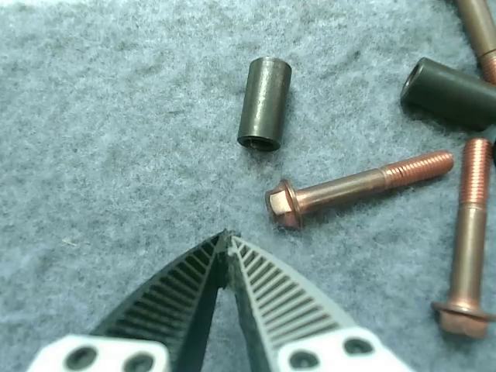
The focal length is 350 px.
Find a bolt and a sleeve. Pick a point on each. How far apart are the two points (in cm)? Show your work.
Bolt: pixel (356, 187), depth ~ 13.3 cm
Sleeve: pixel (265, 103), depth ~ 13.6 cm
Gap across the image ~ 4.7 cm
Depth gap = 13.6 - 13.3 = 0.3 cm
Distance = sqrt(gap across the image**2 + depth gap**2) = sqrt(4.7**2 + 0.3**2) = 4.7 cm
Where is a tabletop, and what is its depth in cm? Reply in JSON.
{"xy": [101, 115], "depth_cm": 15.4}
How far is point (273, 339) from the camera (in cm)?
7.8
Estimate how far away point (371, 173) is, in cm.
13.5
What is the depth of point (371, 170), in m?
0.14
